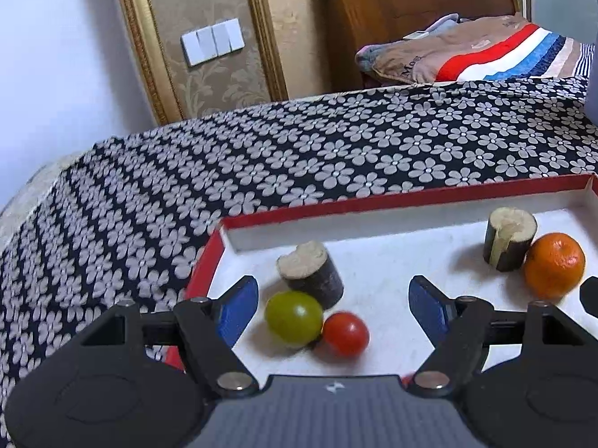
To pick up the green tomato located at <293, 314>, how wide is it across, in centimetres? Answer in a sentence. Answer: The green tomato located at <293, 314> measures 3.5 cm across.
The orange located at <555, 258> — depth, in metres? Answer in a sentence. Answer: The estimated depth of the orange located at <555, 258> from the camera is 0.175 m.
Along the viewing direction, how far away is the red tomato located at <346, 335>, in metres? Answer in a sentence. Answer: Along the camera's viewing axis, the red tomato located at <346, 335> is 0.176 m out.
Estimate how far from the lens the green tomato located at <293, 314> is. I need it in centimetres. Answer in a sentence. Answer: The distance between the lens and the green tomato located at <293, 314> is 18.2 cm.
